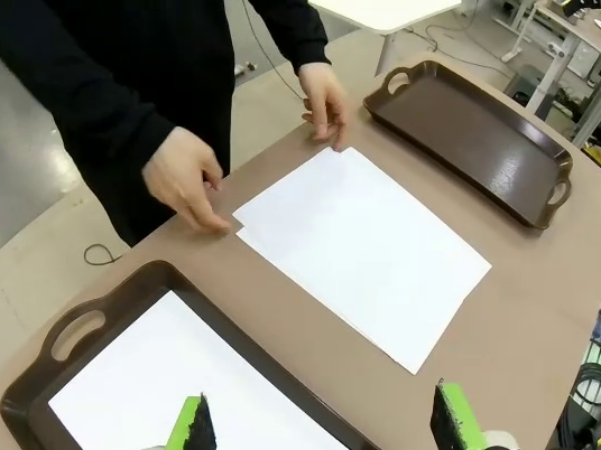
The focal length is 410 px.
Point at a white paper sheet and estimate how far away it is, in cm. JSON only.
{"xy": [338, 224], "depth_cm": 56.6}
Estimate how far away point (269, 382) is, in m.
0.44
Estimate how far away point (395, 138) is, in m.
0.67
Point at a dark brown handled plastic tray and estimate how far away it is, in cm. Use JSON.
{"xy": [442, 112], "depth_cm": 72.3}
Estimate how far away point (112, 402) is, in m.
0.41
